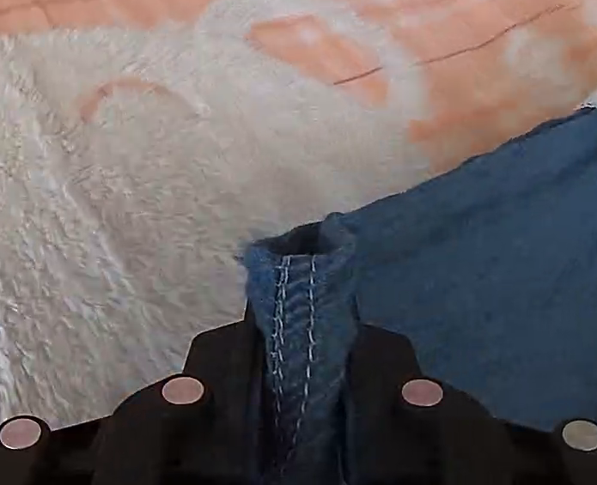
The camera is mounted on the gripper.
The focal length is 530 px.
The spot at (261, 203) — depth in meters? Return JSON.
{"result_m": 0.191}

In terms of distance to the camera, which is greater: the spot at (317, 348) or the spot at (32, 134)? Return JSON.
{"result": "spot at (32, 134)"}

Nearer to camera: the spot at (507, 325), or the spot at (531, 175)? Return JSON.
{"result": "spot at (507, 325)"}

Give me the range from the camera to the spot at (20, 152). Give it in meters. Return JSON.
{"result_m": 0.165}

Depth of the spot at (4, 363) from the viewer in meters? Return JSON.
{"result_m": 0.137}

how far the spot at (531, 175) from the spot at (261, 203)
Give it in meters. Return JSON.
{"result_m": 0.109}

